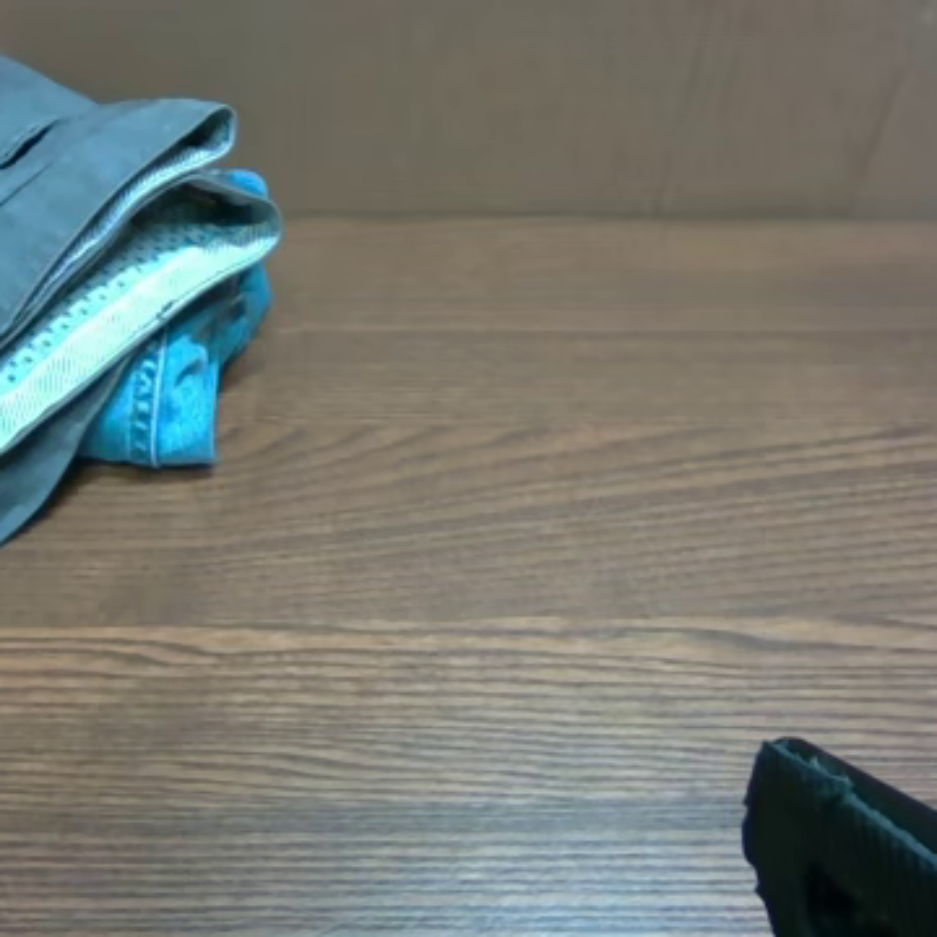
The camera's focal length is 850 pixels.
left/right distance from the fingertips to the light blue garment at pixel (x=154, y=425)
8.3 cm left

How deep is the light blue garment at pixel (x=154, y=425) relative to the fingertips, in the gripper's pointing direction?
25.9 cm

